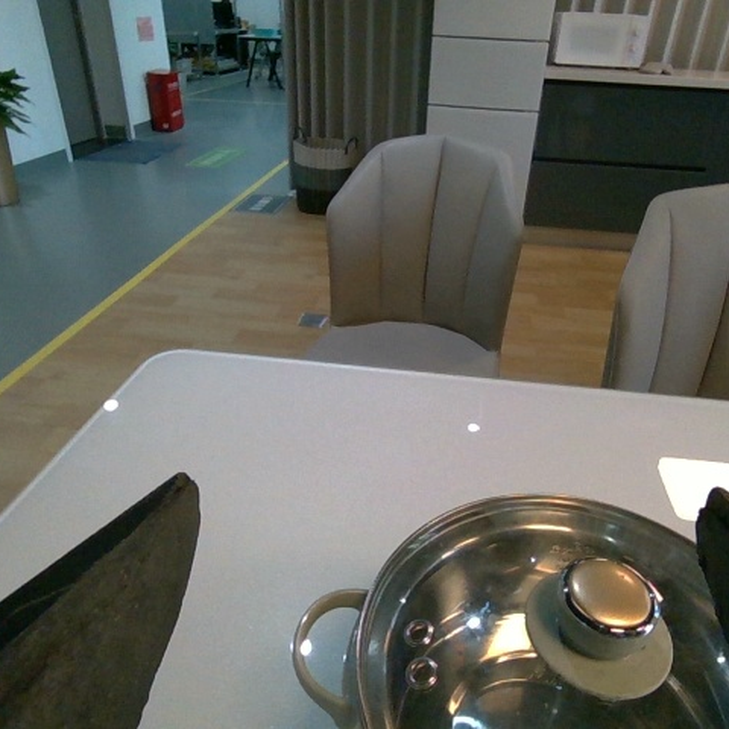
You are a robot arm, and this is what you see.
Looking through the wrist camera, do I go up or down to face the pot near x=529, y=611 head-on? Shift down.
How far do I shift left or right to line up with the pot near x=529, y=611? Close to 5.9 centimeters right.
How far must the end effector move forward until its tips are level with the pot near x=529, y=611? 12.0 centimeters from the fingertips.
